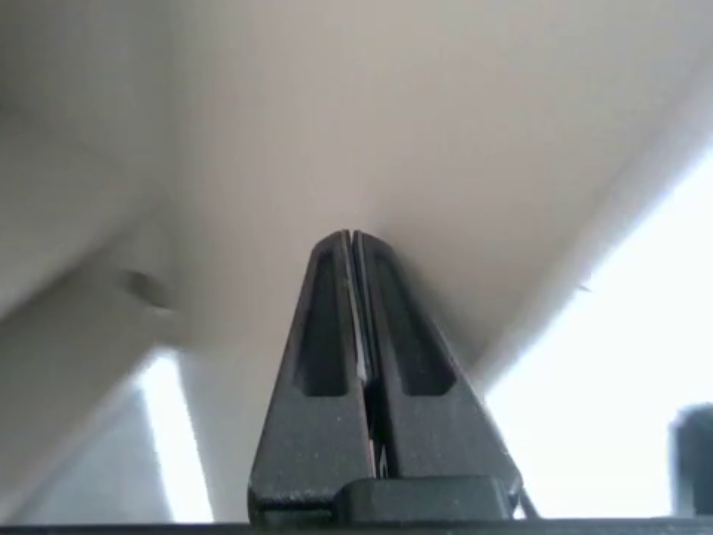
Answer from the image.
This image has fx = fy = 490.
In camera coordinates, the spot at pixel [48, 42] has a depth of 42.5 centimeters.
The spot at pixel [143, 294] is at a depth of 60.7 centimeters.
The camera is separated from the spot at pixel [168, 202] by 48.2 centimeters.
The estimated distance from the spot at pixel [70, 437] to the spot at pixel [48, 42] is 43.4 centimeters.
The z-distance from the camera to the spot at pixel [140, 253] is 56.0 centimeters.
